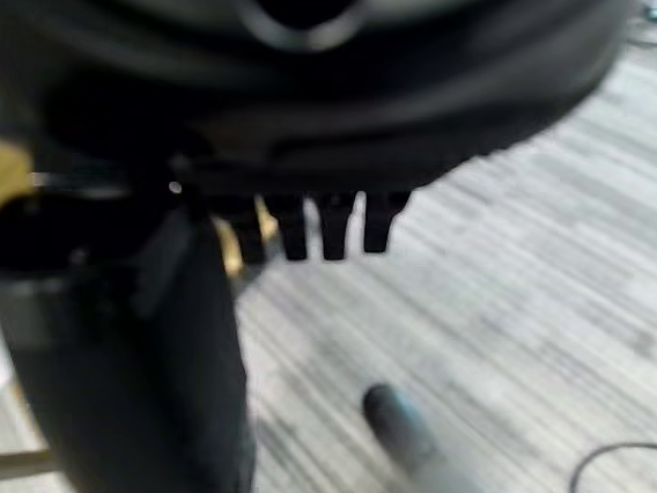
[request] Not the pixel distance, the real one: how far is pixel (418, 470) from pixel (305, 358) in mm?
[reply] 215 millimeters.
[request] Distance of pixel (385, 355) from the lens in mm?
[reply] 522 millimeters.
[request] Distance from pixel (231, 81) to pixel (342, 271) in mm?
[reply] 549 millimeters.
